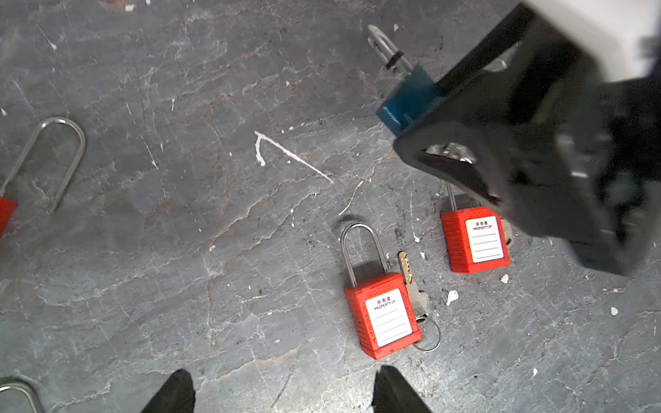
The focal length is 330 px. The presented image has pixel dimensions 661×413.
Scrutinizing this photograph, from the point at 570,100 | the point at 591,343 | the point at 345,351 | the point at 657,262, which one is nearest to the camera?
the point at 570,100

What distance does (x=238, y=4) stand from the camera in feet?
0.828

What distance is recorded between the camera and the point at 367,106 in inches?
10.91

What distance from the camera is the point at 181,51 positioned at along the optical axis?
0.764 feet

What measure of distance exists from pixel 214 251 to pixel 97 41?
6.47 inches

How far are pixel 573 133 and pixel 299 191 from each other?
0.174 m

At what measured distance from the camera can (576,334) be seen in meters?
0.313

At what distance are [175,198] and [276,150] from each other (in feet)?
0.265

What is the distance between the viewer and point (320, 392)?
9.27 inches

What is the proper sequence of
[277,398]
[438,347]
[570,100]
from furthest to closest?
[438,347], [277,398], [570,100]

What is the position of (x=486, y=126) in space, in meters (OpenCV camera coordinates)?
(0.052, -0.026, 0.122)

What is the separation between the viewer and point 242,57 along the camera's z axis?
0.814ft

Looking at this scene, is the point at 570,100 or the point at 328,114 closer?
the point at 570,100

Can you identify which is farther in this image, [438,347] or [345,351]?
[438,347]

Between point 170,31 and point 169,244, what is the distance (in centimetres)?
14.8

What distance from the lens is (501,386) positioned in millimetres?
283

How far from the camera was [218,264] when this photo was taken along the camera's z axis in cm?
22.3

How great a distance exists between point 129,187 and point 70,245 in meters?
0.051

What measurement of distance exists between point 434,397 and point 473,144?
7.96 inches

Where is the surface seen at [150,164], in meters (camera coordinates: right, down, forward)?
(-0.127, -0.028, 0.216)

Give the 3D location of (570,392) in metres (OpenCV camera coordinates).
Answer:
(0.191, 0.142, 0.302)

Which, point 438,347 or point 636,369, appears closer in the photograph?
point 438,347

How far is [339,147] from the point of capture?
0.868ft
